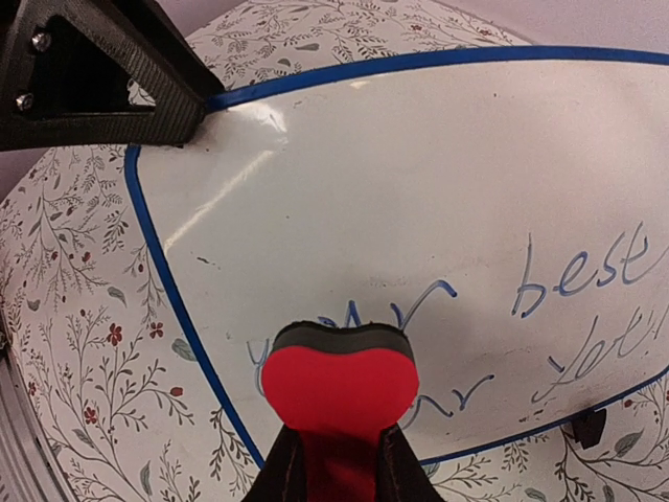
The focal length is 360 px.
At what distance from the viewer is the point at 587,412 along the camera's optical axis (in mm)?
174

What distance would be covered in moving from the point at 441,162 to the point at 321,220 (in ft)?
0.15

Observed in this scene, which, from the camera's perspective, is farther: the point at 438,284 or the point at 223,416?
the point at 223,416

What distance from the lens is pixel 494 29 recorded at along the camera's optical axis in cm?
38.5

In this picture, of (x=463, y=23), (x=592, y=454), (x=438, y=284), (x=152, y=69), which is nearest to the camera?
(x=152, y=69)

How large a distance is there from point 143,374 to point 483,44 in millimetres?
505

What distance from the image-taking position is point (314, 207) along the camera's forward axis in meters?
0.12

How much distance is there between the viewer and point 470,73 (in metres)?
0.11

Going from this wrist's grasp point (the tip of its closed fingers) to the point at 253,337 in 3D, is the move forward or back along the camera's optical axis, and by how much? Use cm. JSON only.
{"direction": "forward", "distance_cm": 5.1}

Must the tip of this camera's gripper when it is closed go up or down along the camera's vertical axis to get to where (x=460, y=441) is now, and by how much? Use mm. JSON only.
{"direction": "down", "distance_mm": 58}

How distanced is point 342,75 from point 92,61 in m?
0.10

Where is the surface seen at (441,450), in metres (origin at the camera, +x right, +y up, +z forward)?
(0.061, -0.116, 0.178)

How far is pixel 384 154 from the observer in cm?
11.8

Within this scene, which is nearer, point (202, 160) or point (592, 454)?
point (202, 160)

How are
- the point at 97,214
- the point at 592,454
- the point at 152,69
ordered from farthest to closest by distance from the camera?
the point at 97,214, the point at 592,454, the point at 152,69

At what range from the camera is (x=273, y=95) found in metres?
0.11

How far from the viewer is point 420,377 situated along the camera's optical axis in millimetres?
155

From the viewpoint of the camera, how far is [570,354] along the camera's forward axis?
0.15 meters

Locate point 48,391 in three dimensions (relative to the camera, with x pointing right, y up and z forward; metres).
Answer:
(-0.272, -0.134, 0.242)

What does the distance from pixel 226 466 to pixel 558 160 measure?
0.27 meters

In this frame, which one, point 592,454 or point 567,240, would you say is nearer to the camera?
point 567,240

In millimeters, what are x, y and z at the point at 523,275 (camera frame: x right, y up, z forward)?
(79, -11, 136)

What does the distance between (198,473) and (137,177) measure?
21.0 centimetres

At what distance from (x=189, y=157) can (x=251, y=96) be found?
3.0 cm

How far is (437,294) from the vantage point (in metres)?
0.14

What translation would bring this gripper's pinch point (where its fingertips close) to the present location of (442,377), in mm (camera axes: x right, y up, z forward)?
(49, -8, 62)

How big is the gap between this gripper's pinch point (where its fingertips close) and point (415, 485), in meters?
0.04
